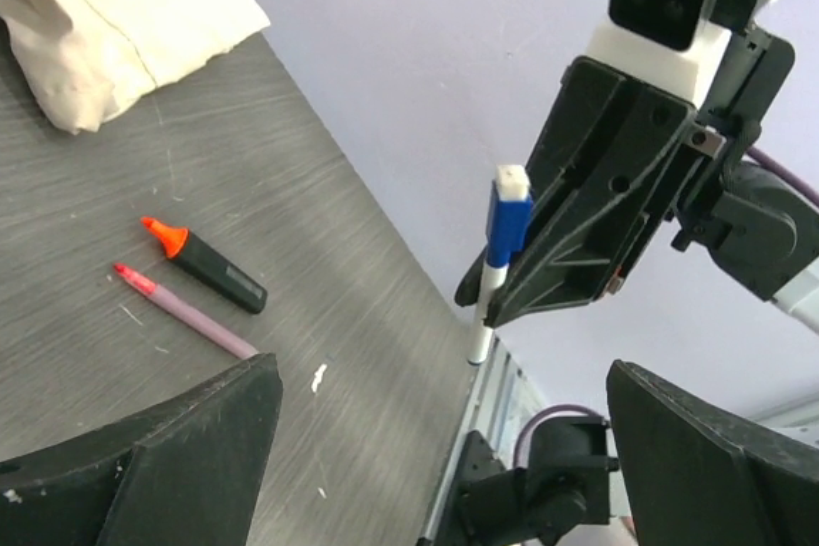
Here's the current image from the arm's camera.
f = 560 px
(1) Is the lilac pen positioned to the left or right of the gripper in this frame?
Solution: Left.
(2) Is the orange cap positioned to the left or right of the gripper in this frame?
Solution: Left.
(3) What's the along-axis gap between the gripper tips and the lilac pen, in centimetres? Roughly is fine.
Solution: 14 cm.
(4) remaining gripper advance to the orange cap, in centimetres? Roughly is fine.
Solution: 18 cm.
